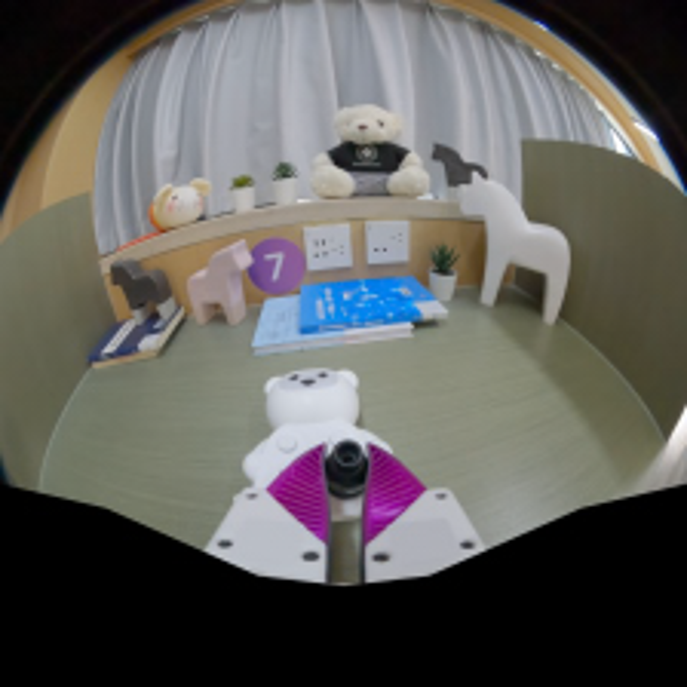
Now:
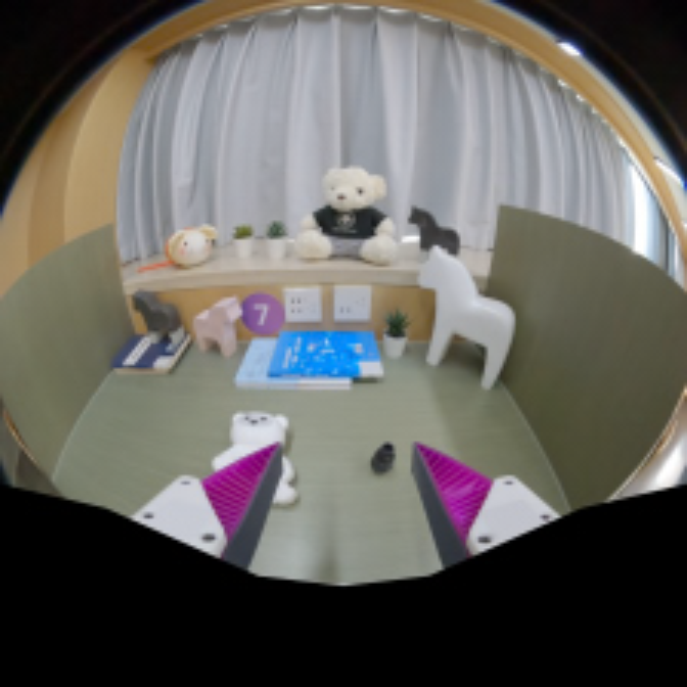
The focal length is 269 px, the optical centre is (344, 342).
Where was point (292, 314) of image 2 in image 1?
[316, 260]
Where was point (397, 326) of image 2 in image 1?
[443, 263]
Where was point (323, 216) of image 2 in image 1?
[339, 153]
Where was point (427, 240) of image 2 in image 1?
[454, 177]
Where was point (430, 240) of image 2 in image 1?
[456, 178]
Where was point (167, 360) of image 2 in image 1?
[155, 337]
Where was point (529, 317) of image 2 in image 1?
[579, 240]
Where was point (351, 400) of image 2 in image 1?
[418, 348]
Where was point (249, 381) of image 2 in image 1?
[274, 344]
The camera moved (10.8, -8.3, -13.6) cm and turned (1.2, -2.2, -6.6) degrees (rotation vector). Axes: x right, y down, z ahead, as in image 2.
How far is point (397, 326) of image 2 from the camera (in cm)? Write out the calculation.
Same point in image 1: (443, 263)
Lens distortion: too large to triangulate
Estimated depth ≈ 61.6 cm
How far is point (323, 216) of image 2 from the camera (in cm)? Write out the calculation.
Same point in image 1: (339, 153)
Lens distortion: too large to triangulate
Estimated depth ≈ 62.1 cm
